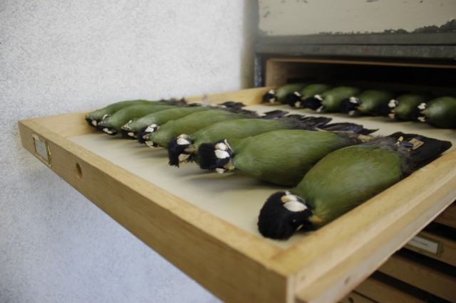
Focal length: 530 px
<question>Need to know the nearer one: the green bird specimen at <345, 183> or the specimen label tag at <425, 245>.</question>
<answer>The green bird specimen</answer>
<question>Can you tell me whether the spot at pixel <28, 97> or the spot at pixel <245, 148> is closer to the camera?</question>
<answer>The spot at pixel <245, 148></answer>
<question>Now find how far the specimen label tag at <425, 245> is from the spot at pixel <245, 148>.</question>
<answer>63.9 centimetres</answer>
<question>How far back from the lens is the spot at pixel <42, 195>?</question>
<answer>130.3 centimetres</answer>
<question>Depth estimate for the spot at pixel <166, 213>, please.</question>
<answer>68.6 centimetres</answer>
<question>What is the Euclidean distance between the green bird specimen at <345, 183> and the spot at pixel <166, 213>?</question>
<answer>24.3 centimetres</answer>
